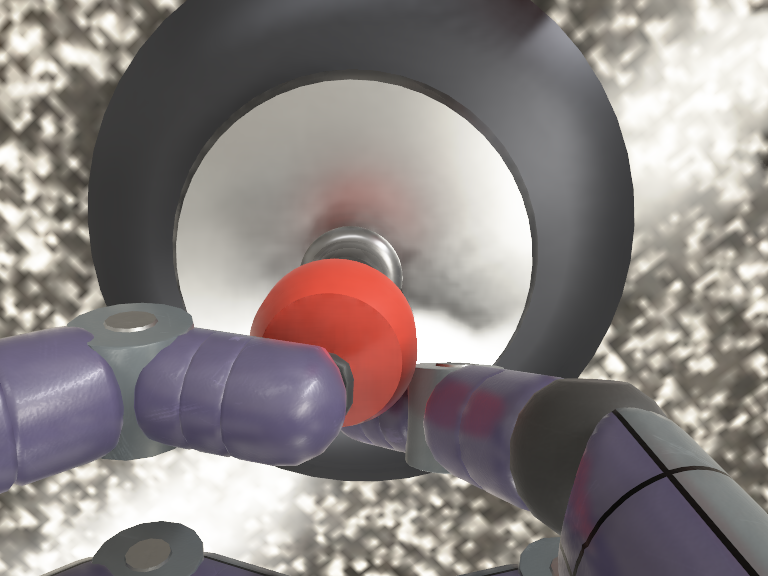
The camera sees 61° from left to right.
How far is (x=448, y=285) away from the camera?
19.0cm

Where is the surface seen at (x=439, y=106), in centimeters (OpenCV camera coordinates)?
(1.5, -5.0, 17.7)

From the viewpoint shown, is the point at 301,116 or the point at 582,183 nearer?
the point at 301,116

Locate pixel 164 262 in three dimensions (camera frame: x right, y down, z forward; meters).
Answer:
(-0.074, -0.009, 0.218)

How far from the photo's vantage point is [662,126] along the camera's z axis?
0.754ft

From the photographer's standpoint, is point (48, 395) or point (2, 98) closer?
point (48, 395)

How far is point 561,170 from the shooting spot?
0.685 ft

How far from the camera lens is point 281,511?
0.896ft

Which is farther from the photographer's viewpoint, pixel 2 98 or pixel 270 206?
pixel 2 98

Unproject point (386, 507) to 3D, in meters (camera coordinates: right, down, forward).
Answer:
(0.001, 0.092, 0.272)

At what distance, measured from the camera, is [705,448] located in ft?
0.863

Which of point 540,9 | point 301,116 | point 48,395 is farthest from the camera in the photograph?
point 540,9

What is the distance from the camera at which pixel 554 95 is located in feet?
0.672

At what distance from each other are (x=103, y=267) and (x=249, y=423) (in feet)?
0.519

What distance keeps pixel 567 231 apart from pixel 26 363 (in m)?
0.169

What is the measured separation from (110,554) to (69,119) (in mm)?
171

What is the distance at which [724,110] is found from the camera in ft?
0.748

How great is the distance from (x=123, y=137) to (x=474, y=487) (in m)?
0.189

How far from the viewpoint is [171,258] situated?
0.715 feet

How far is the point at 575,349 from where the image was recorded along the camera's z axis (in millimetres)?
229

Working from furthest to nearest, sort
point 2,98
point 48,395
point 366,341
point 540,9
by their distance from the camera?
point 2,98, point 540,9, point 366,341, point 48,395

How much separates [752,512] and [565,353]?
168 mm

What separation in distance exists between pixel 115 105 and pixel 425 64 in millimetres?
103
